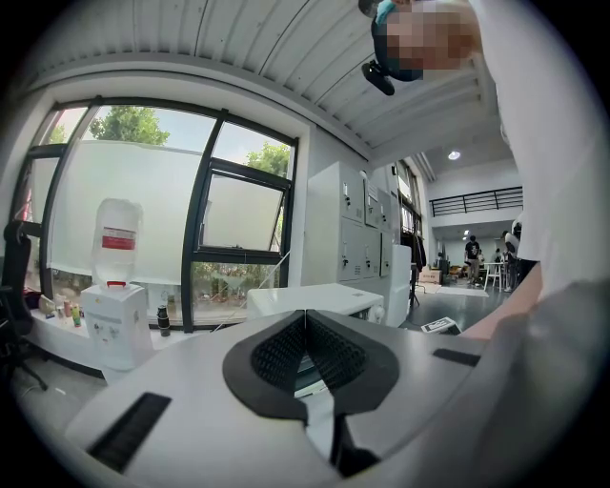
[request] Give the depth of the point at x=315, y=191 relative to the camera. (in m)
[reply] 1.220 meters
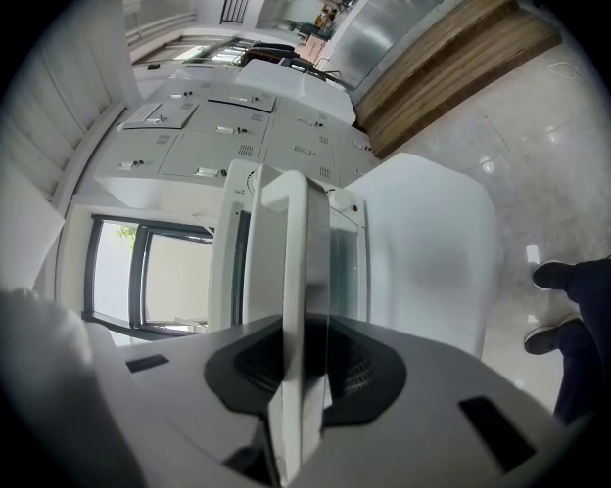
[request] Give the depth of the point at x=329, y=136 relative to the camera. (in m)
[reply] 0.891 meters
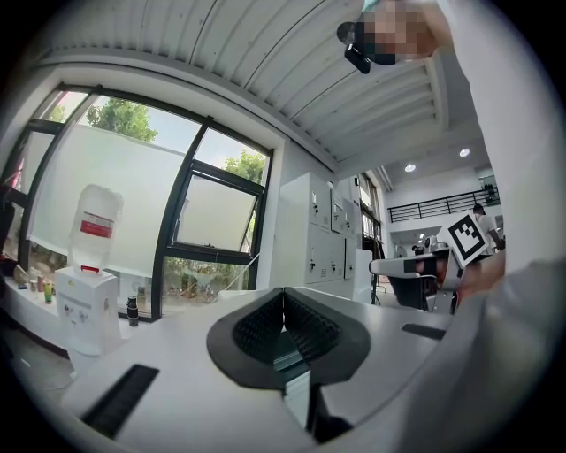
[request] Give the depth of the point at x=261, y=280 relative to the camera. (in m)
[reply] 1.283 meters
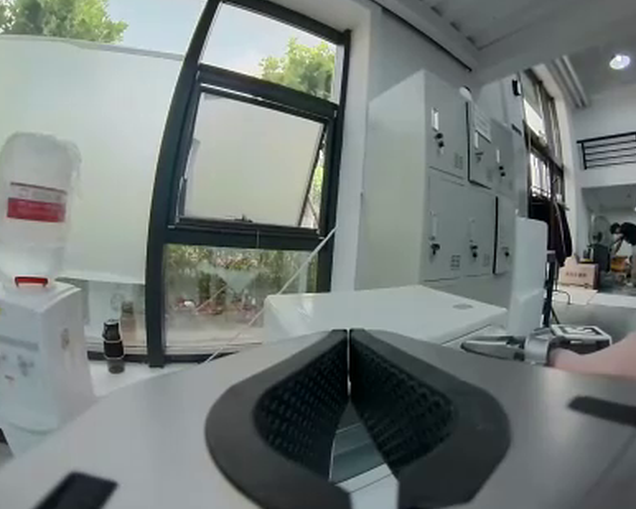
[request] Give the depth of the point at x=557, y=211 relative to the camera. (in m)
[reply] 2.111 meters
